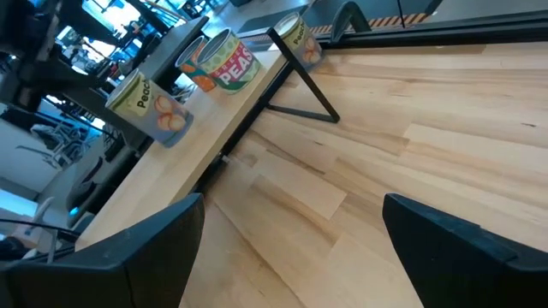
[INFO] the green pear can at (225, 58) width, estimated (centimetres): 6
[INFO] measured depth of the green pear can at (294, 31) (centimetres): 52
